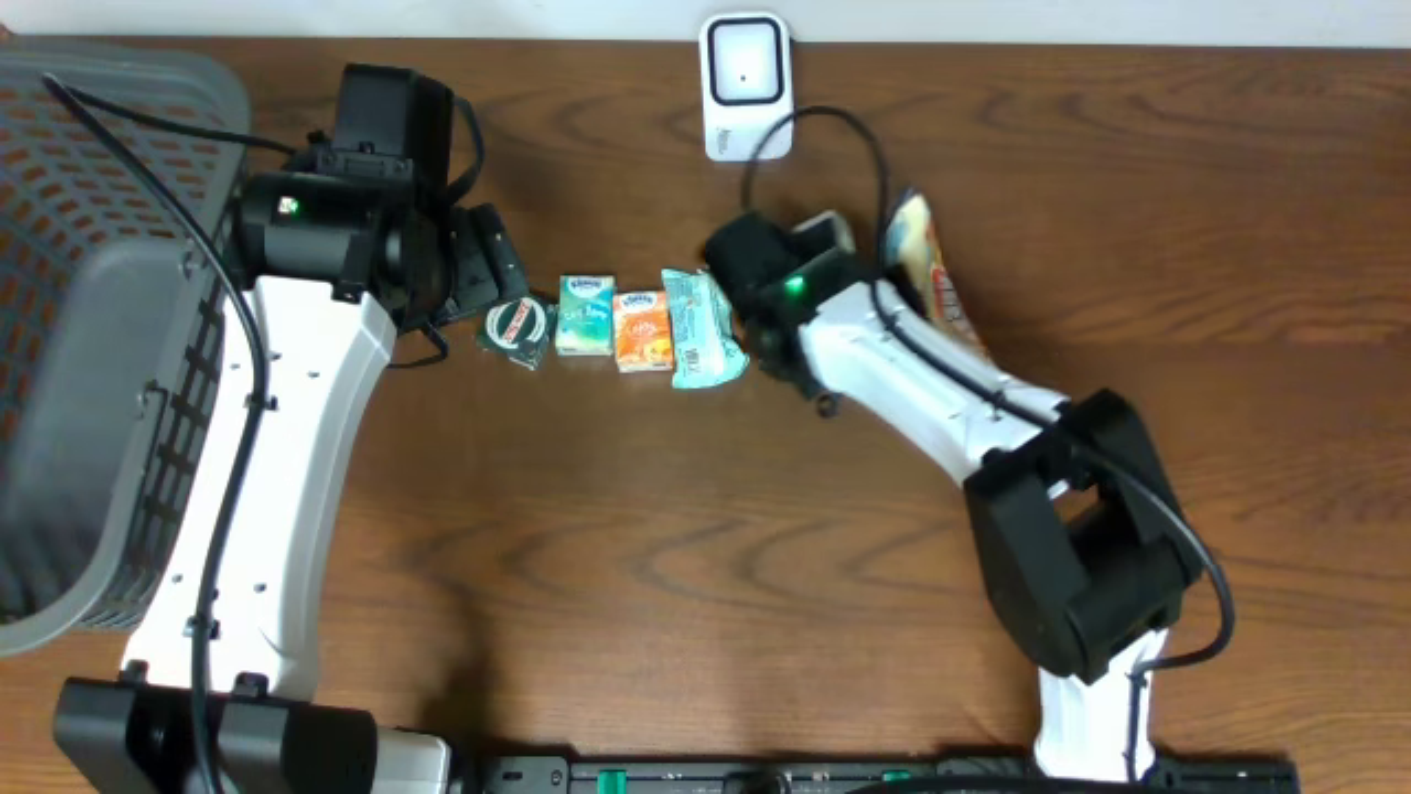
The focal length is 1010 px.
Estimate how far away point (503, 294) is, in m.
0.671
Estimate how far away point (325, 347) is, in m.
0.443
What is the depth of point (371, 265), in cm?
45.7
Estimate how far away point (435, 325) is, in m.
0.652
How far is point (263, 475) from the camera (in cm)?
42.2
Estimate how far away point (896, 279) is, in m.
0.821
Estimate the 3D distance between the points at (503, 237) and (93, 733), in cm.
38.3
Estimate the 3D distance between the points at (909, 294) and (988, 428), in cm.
31.2
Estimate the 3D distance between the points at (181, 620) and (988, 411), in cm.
38.6
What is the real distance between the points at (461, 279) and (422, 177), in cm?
11.1
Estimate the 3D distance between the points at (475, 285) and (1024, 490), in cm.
36.4
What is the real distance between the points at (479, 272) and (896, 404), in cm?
27.8
